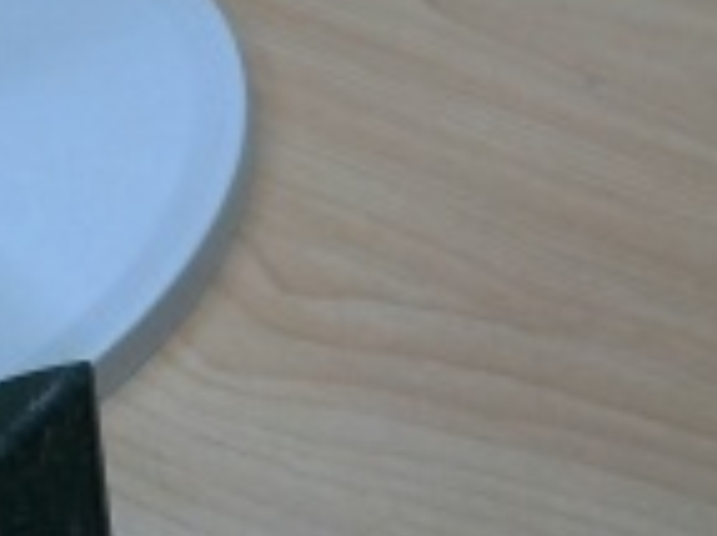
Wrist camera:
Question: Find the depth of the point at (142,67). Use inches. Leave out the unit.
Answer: 11.4

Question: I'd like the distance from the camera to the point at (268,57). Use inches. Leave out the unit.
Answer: 12.1

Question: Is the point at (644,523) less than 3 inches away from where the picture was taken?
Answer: No

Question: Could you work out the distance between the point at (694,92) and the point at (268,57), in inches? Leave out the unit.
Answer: 4.5

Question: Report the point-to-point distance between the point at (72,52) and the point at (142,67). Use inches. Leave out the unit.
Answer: 0.8

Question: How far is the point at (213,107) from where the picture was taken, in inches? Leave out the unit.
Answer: 11.0

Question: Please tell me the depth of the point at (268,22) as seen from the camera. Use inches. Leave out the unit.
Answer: 12.4

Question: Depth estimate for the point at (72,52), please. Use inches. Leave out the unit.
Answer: 11.6

